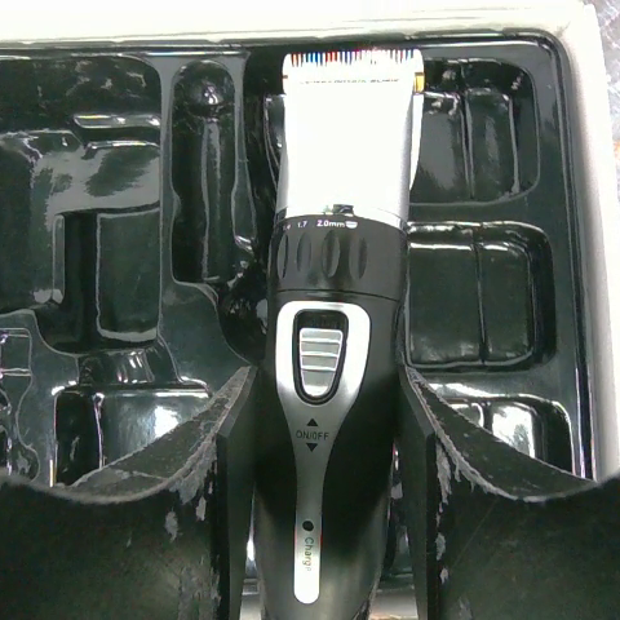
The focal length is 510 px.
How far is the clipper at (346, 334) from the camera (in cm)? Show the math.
True size: about 3.3 cm
Endpoints: (268, 329), (396, 338)
Size in pixels = sqrt((396 - 268)^2 + (338 - 329)^2) = 128 px
Distance from the camera = focal length * true size / size in pixels = 510 * 3.3 / 128 = 13.1 cm
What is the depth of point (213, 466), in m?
0.080
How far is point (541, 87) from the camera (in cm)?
18.0
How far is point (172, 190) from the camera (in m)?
0.181
